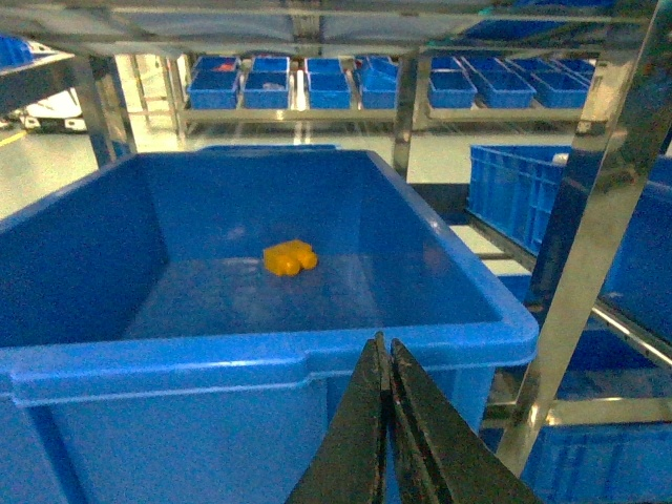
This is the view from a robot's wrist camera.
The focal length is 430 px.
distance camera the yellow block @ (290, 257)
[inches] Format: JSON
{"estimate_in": 24.0}
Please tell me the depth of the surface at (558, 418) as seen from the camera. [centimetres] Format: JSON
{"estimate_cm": 42.7}
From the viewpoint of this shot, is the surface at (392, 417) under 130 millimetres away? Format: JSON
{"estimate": true}
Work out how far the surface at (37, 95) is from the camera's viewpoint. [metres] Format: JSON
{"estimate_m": 0.721}
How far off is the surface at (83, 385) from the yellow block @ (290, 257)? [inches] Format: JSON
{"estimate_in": 17.3}
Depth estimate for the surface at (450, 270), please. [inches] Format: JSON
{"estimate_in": 11.2}
